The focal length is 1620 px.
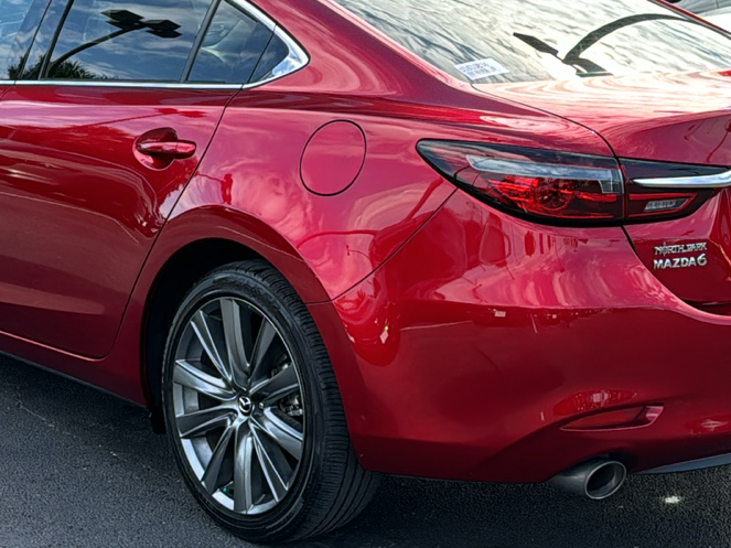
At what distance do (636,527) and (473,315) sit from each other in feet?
3.62

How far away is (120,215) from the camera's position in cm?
449

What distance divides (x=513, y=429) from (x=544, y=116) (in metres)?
0.74

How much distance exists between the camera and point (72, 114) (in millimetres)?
4701

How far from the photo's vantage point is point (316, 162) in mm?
3984

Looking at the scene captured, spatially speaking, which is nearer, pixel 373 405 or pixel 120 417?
pixel 373 405

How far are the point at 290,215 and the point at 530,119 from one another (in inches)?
25.3

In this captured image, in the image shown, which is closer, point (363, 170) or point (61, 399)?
point (363, 170)

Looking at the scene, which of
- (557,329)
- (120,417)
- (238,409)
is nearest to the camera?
(557,329)

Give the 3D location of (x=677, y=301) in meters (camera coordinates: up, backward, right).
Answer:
(-0.06, -3.68, 0.71)

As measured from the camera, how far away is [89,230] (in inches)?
181

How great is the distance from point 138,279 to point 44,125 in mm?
633

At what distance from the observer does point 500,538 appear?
4.36 meters

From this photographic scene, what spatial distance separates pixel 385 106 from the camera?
156 inches

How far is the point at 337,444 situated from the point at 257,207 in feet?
2.05

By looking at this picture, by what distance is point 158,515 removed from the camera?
4.46m

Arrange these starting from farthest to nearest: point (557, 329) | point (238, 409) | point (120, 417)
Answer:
point (120, 417) > point (238, 409) > point (557, 329)

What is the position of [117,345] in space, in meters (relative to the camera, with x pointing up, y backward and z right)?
(-0.20, -4.60, -0.71)

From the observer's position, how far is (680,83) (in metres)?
4.19

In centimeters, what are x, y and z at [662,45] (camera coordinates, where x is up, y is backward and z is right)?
(66, -464, 85)

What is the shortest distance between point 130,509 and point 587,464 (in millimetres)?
1396

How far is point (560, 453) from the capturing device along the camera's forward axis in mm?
3719
